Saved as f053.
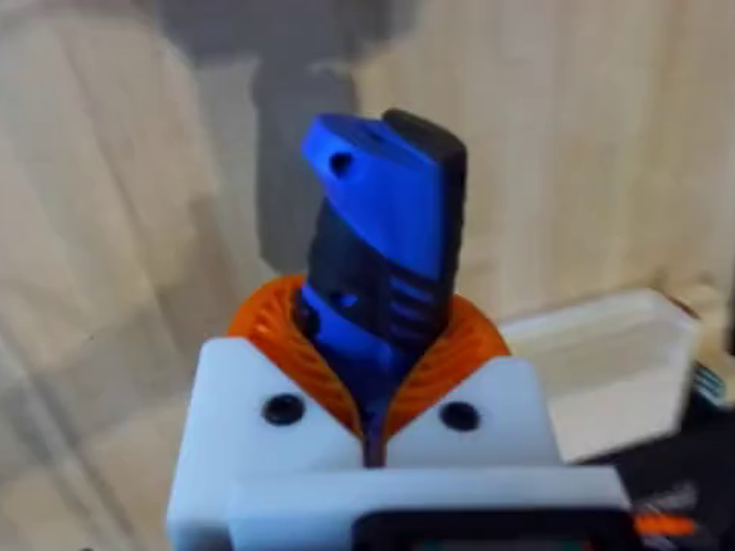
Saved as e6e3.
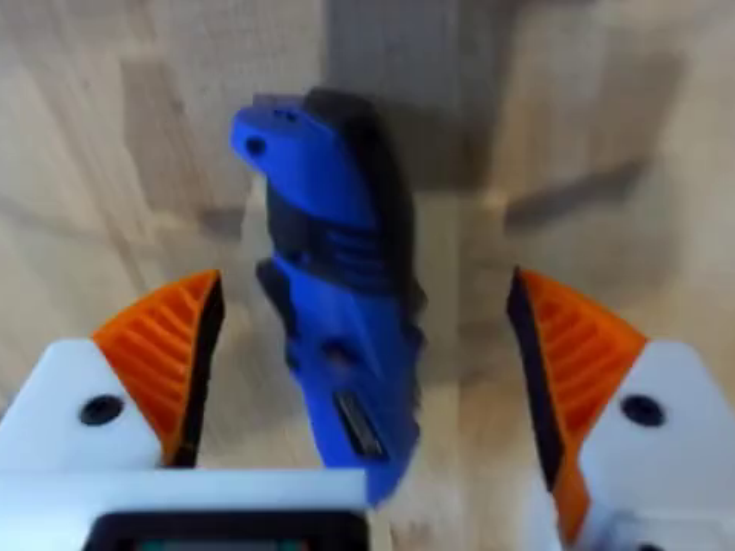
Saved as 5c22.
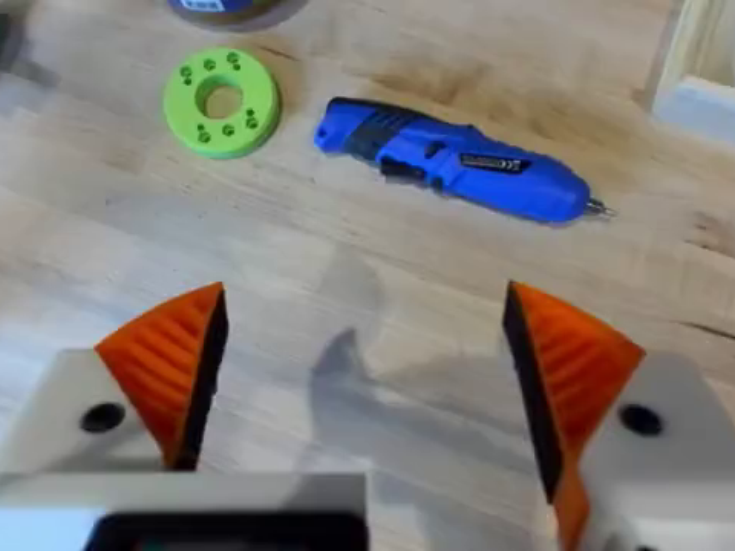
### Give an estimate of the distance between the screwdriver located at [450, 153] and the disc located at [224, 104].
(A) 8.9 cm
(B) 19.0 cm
B

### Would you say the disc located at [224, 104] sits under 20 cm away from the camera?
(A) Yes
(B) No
B

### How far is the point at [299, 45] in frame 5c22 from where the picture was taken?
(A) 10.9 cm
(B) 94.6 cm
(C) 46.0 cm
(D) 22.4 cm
C

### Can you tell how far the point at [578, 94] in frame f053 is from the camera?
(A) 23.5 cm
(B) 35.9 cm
B

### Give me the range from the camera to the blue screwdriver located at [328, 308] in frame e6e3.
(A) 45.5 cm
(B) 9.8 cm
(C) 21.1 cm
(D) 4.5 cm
C

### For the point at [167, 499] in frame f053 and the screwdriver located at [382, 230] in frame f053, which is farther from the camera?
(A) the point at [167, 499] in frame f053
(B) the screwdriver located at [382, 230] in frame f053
A

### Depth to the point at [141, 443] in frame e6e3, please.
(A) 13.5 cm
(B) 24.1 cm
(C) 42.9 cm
A

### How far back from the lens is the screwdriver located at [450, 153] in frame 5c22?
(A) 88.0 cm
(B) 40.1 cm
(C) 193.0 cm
B

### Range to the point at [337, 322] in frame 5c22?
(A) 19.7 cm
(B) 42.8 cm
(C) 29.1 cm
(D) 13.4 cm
B

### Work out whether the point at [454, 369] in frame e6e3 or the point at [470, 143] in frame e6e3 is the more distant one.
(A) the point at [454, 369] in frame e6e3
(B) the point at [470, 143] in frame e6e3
A

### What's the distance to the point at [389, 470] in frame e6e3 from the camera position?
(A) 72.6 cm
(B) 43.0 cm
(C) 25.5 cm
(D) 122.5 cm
C

